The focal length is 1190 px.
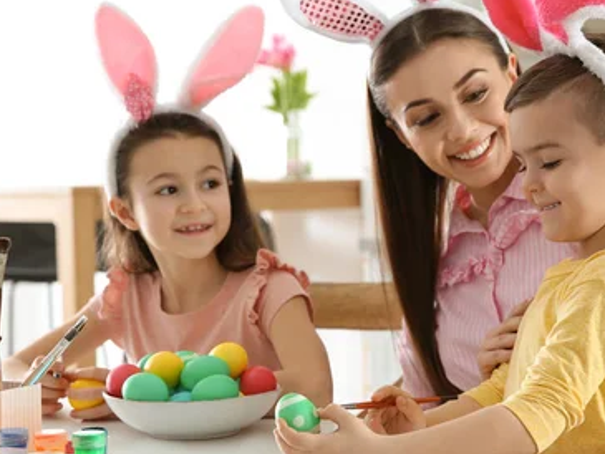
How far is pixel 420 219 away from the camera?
1.64 metres

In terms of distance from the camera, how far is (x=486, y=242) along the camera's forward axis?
1.60 m

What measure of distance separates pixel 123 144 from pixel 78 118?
352 cm

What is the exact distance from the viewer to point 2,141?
5.46 meters

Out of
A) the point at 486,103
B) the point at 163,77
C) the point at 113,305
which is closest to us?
the point at 486,103

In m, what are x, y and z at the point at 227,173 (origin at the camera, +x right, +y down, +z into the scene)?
(-0.11, -0.08, 1.78)

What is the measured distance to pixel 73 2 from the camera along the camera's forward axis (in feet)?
17.0

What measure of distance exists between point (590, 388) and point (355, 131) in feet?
10.5

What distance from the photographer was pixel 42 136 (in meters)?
5.33

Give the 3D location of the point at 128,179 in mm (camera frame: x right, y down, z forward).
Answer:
(-258, -70, 1779)

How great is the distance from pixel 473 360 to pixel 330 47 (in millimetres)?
2819

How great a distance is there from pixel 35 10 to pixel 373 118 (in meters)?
3.95

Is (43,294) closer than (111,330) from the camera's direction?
No

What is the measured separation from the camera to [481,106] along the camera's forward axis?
4.96 ft

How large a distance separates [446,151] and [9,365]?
682 mm

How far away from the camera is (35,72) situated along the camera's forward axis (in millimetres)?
5328

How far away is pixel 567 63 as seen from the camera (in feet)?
3.92

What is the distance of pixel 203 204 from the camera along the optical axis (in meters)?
1.70

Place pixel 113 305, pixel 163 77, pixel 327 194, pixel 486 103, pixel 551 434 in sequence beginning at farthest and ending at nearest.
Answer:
pixel 163 77 → pixel 327 194 → pixel 113 305 → pixel 486 103 → pixel 551 434

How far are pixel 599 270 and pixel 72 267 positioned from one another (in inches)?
74.9

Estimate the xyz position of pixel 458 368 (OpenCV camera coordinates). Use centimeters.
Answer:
(21, 19, 159)

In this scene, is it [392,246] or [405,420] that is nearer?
[405,420]

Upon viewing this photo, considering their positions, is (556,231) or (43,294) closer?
(556,231)
